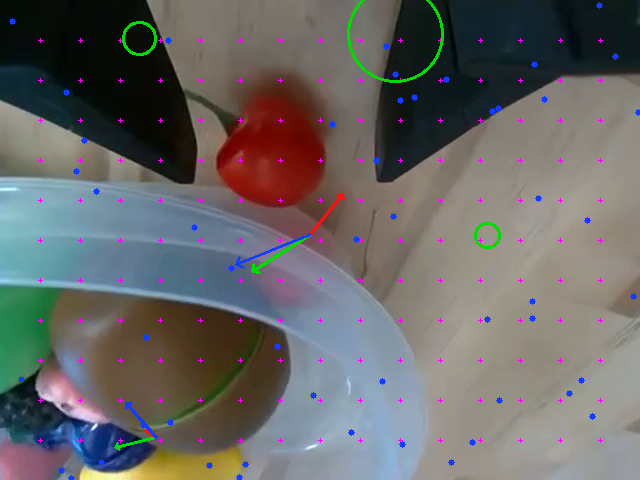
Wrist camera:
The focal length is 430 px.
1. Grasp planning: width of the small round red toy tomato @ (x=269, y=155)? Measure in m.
Roughly 0.024 metres
